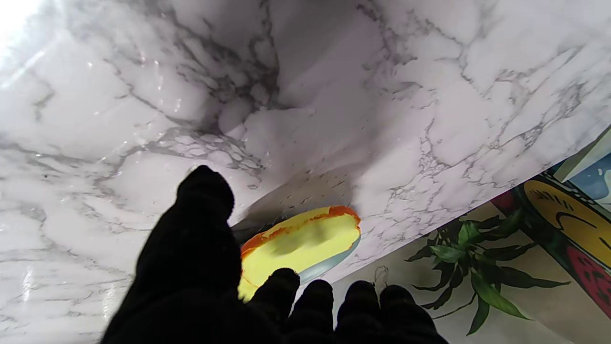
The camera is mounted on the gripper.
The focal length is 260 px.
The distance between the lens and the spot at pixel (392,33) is 118 millimeters.
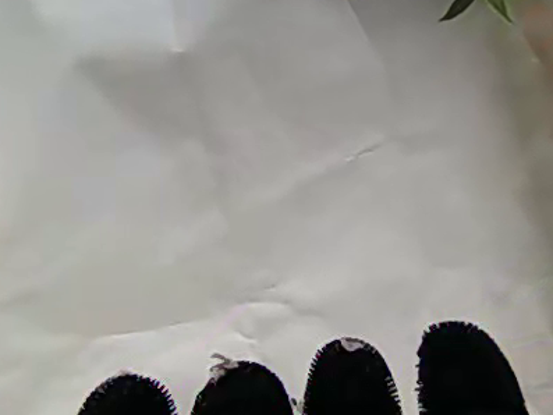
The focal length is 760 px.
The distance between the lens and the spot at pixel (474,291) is 1007 millimeters.
